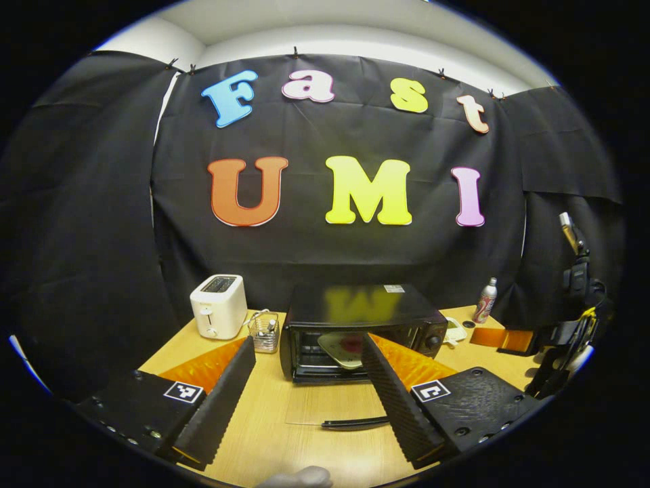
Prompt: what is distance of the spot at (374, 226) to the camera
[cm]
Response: The camera is 74.6 centimeters from the spot at (374, 226).

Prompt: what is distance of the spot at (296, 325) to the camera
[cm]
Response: The camera is 34.0 centimeters from the spot at (296, 325).

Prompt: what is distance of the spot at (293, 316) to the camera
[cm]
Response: The camera is 36.5 centimeters from the spot at (293, 316).

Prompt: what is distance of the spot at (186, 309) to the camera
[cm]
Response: The camera is 72.9 centimeters from the spot at (186, 309).

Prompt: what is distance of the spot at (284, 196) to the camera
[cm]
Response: The camera is 72.1 centimeters from the spot at (284, 196).

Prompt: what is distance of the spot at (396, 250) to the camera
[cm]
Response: The camera is 75.8 centimeters from the spot at (396, 250).

